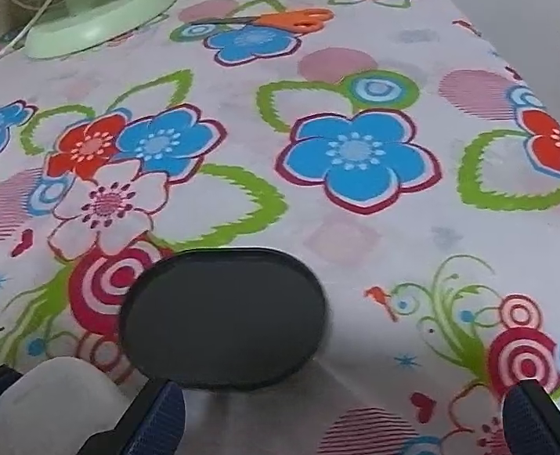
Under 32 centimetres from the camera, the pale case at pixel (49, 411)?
yes
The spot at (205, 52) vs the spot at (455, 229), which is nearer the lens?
spot at (455, 229)
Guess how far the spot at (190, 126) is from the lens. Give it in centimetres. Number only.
28.4
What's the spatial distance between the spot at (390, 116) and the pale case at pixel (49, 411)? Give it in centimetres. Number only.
22.7
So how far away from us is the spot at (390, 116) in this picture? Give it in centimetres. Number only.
26.7
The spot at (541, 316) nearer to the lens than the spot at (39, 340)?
yes
